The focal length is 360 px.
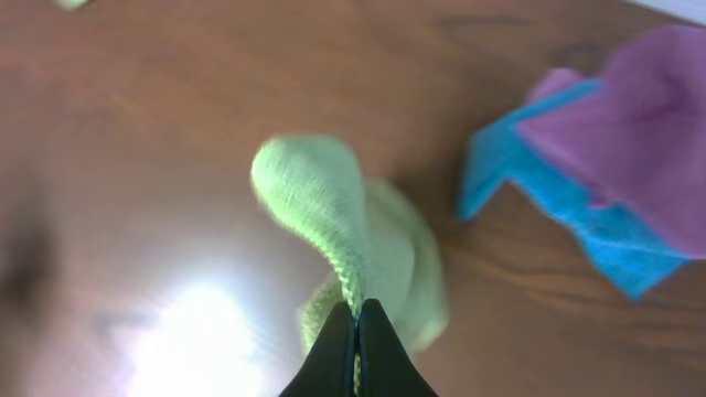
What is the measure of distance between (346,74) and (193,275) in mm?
283

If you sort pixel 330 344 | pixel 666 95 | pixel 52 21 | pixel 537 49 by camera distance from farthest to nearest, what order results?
1. pixel 52 21
2. pixel 537 49
3. pixel 666 95
4. pixel 330 344

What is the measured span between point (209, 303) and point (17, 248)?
0.237 metres

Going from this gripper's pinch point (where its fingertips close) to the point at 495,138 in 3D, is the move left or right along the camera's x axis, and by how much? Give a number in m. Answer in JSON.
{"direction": "right", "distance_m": 0.147}

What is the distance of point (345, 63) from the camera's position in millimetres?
412

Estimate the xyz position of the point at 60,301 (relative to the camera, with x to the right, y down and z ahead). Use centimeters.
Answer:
(-32.5, 11.7, 39.7)

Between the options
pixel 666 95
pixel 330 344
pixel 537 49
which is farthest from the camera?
pixel 537 49

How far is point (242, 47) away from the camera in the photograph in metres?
0.422

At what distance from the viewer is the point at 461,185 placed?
0.386 meters

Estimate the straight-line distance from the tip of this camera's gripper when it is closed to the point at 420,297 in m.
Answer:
0.286

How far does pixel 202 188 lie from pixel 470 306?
1.046 feet

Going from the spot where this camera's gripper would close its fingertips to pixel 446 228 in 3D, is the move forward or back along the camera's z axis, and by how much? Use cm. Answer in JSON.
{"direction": "forward", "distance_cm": 28.8}

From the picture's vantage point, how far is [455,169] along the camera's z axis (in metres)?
0.389

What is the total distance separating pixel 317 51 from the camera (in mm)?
416

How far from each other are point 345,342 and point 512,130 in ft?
1.120

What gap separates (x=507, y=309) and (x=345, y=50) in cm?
33.5

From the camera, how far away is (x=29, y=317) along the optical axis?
0.397 m

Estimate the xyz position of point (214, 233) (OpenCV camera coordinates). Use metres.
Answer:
(-0.150, 0.040, 0.397)

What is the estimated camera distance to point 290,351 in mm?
377

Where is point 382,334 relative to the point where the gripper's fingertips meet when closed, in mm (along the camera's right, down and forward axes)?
(7, -7, -23)

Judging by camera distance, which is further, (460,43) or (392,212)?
(460,43)

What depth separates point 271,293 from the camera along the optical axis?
1.264 feet

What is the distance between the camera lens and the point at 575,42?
1.309ft

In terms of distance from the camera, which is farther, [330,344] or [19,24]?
[19,24]

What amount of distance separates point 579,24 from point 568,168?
191 millimetres

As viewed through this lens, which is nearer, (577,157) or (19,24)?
(577,157)

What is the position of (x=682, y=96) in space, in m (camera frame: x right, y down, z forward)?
(0.291, -0.088, 0.311)
